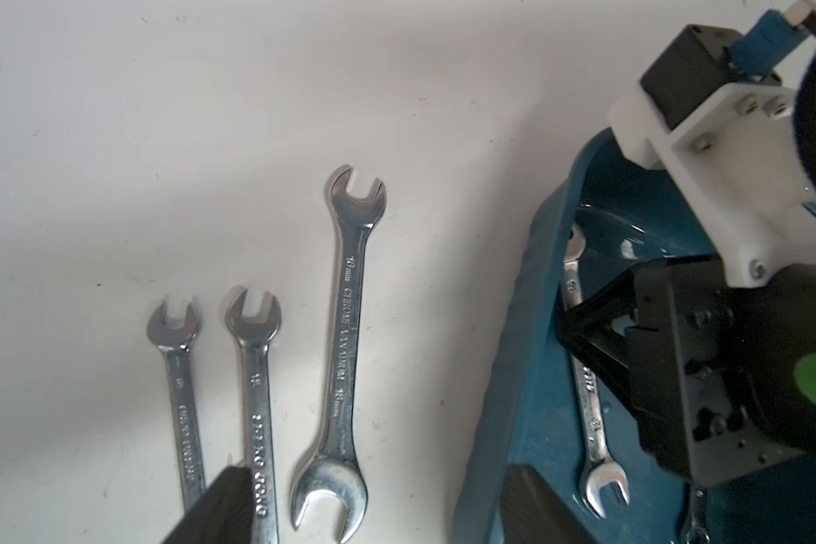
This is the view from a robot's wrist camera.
Question: How much approach distance remains between the fingertips and the small chromed wrench located at [330, 474]? Use a full sentence.
Answer: Looking down the gripper's axis, the fingertips are behind the small chromed wrench located at [330, 474] by 7.1cm.

Question: Relative to my fingertips, how far to the side is the small chromed wrench located at [330, 474]? Use a full sentence.
Answer: The left/right gap between the gripper fingers and the small chromed wrench located at [330, 474] measures 2.4cm left.

